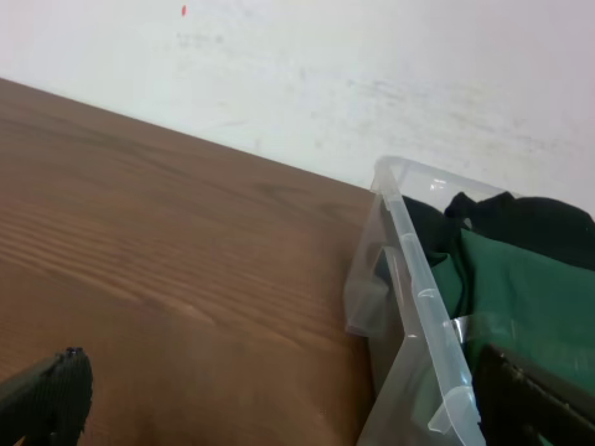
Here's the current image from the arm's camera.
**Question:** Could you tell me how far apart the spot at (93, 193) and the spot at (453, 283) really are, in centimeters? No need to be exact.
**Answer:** Approximately 36 centimeters

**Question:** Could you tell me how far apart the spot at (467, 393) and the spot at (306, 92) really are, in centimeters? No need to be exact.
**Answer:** Approximately 48 centimeters

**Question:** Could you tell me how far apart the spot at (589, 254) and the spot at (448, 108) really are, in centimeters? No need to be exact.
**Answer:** Approximately 31 centimeters

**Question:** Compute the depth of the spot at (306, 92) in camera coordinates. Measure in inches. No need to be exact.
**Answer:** Approximately 22 inches

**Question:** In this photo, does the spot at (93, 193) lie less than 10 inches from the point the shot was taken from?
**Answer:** Nope

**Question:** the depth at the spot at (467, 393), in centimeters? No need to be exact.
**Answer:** Approximately 15 centimeters

